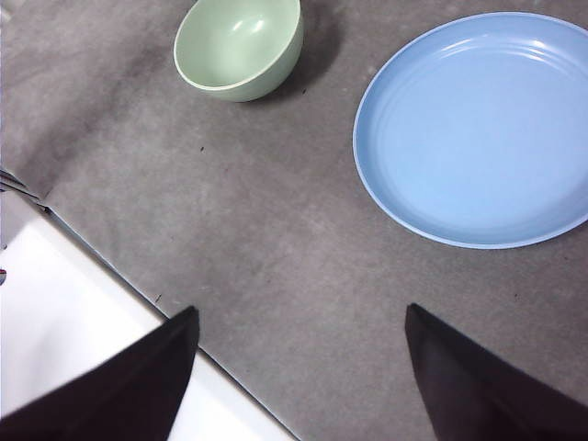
- Homework: in the wrist camera image, how far above or below the gripper axis is the bowl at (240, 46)?
a) down by 8.4 centimeters
b) up by 8.4 centimeters
- b) up by 8.4 centimeters
- What's the distance from the claw tips to the white edge strip?
a) 39.7 centimeters
b) 151.5 centimeters
c) 96.9 centimeters
d) 62.0 centimeters
- a) 39.7 centimeters
- What forward distance along the approach axis separates the fingertips from the bowl?
a) 39.9 centimeters
b) 56.4 centimeters
c) 79.7 centimeters
- a) 39.9 centimeters
- From the jaws, how far left or right is the bowl?
a) right by 6.8 centimeters
b) left by 6.8 centimeters
- b) left by 6.8 centimeters
